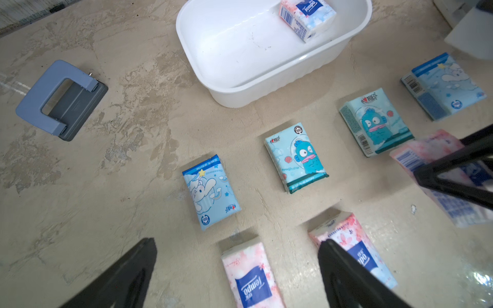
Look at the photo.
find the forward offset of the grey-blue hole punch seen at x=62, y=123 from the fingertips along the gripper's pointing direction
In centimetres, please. That'd be 18.5 cm.
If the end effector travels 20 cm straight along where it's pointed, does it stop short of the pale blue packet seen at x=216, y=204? No.
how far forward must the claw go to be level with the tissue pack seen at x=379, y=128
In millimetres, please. I'd say 137 mm.
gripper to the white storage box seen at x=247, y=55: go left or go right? Right, judging by the image.
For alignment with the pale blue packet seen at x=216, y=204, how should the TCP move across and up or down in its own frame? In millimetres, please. The in-plane displacement from the gripper axis to the pale blue packet seen at x=216, y=204 amounts to 26 mm to the left and 60 mm down.
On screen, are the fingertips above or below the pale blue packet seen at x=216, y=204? In the shot, the fingertips are below the pale blue packet seen at x=216, y=204.
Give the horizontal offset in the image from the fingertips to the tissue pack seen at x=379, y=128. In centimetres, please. 17.3 cm to the right or so.
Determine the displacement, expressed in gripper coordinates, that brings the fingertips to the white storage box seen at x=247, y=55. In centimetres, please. You'd move 1.5 cm to the right, 8.9 cm up and 25.6 cm forward.
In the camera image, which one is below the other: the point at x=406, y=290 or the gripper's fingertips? The point at x=406, y=290 appears below the gripper's fingertips in the camera image.
